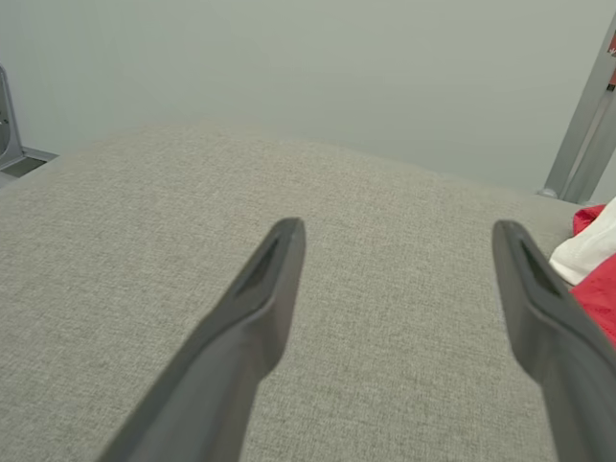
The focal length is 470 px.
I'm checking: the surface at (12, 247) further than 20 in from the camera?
no

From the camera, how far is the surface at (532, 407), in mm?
roughly 226 mm

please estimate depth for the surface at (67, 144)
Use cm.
roughly 96.5 cm

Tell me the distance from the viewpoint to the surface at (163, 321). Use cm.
roughly 26.3 cm

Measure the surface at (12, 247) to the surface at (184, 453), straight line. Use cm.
roughly 29.7 cm

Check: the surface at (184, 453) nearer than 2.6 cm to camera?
no

